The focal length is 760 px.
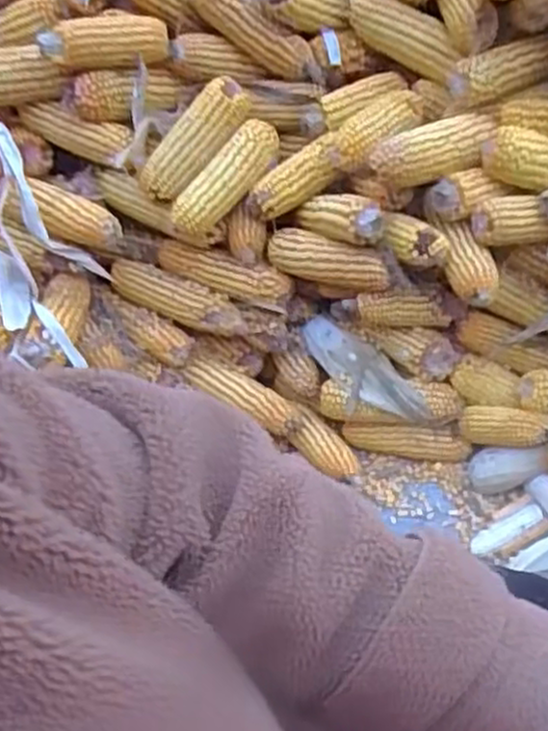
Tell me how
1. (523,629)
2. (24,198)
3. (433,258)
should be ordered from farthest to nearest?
(24,198)
(433,258)
(523,629)

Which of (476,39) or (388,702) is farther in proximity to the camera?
(476,39)

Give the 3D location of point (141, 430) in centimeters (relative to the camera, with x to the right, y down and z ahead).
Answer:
(-5.5, 3.0, 33.0)

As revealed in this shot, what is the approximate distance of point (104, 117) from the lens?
84.9 cm

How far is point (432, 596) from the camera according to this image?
1.030 feet

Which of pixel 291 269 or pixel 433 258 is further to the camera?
pixel 291 269

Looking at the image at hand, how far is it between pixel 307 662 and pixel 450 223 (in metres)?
0.556

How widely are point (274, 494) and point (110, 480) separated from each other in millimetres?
74

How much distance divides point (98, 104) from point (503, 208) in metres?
0.424

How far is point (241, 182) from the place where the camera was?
2.783 feet

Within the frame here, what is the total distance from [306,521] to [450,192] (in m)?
0.523

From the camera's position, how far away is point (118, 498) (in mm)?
284

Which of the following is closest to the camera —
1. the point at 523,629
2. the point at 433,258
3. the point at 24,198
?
the point at 523,629

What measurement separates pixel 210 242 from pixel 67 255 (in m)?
0.153

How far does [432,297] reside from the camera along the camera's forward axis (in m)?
0.838

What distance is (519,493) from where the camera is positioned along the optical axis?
85.0cm

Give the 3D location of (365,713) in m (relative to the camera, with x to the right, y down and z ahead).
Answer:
(0.042, 0.160, 0.329)

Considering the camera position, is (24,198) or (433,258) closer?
(433,258)

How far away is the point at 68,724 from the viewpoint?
0.706 ft

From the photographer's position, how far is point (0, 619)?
0.667 ft

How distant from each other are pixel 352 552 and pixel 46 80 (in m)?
0.690

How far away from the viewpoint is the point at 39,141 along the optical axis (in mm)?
899

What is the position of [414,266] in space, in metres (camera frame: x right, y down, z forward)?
(0.148, -0.097, 0.799)
